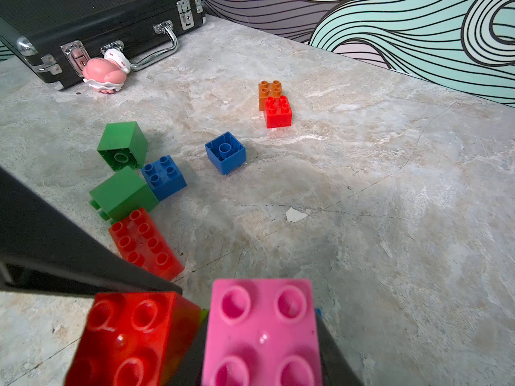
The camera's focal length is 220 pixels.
> How far do I need to slide sideways to line up with the long red brick located at (x=144, y=247)? (Unit: metres) Answer in JSON. Positive means right.
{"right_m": -0.095}
> How far to go forward till I'm level with the orange brick located at (x=269, y=90)? (Unit: metres) Answer in JSON.
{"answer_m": 0.264}
> Give me the fingertip distance to the black case located at (x=93, y=27). (Unit: metres) Answer in JSON.
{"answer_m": 0.428}
> Is the orange brick located at (x=269, y=90) positioned to the left or right of the gripper in this frame? Answer in JSON.
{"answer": "right"}
> What lateral correction lines the TCP up with the pink lego brick located at (x=262, y=334)? (Unit: metres) Answer in JSON. Positive means right.
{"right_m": 0.001}
> How far must you still advance to be level with the long red brick located at (x=144, y=247)? (Unit: metres) Answer in JSON.
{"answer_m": 0.078}
> Wrist camera view: which way, up or down, to aim the gripper at the orange brick located at (x=269, y=90)? Answer in JSON.
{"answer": "up"}
